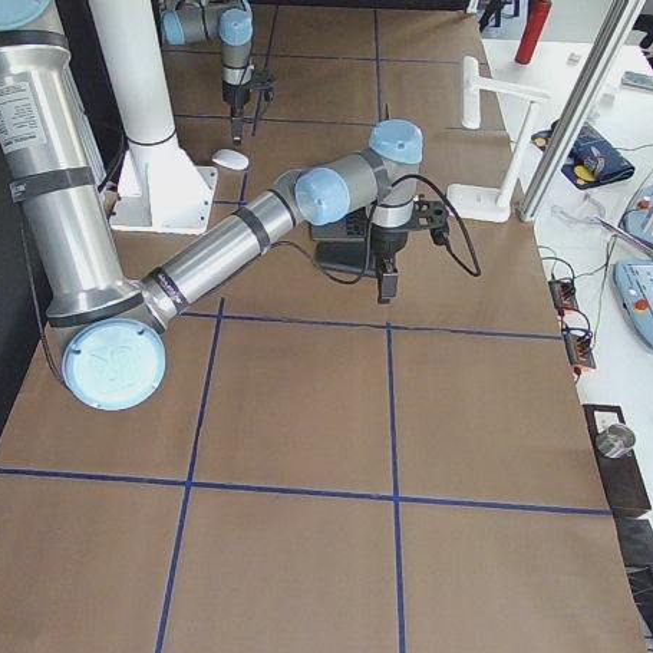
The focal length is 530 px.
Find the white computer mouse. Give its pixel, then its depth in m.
(230, 158), 1.565 m
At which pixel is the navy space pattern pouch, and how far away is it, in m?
(590, 160), 1.726 m
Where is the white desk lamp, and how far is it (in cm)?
(464, 201), 145.3 cm
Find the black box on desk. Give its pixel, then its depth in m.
(614, 441), 1.079 m
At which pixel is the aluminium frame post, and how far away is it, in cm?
(620, 22), 101.6 cm
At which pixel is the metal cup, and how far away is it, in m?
(616, 439), 1.082 m
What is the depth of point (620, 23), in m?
1.017
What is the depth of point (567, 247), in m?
1.538
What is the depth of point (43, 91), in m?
0.561
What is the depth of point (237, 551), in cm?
95.3
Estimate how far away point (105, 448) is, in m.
1.064
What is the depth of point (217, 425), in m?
1.092
